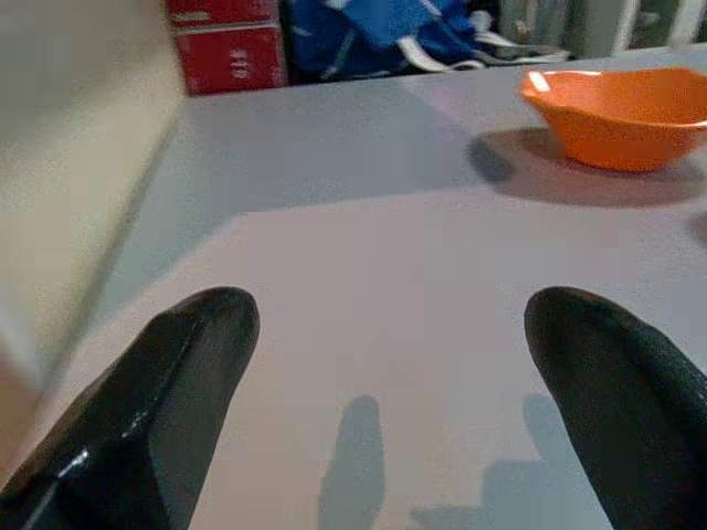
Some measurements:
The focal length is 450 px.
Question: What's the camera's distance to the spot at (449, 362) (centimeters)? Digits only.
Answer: 22

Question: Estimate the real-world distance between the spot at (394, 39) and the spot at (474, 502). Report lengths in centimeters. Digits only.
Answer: 81

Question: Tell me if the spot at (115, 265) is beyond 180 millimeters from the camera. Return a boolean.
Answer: true

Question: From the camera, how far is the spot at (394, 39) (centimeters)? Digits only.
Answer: 80

